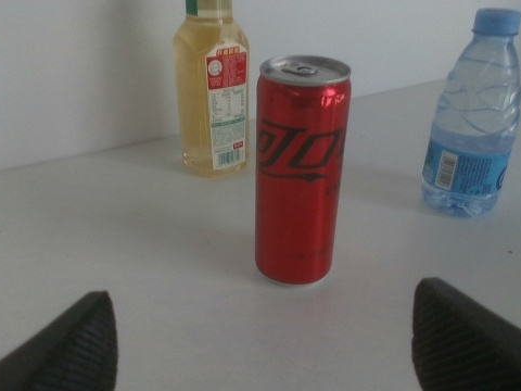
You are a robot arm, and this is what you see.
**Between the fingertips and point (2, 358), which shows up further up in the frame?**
the fingertips

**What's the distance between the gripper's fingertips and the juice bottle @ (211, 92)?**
13.8 inches

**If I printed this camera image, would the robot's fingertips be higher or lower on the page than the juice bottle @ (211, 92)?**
lower

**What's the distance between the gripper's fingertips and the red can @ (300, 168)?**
7.1 inches

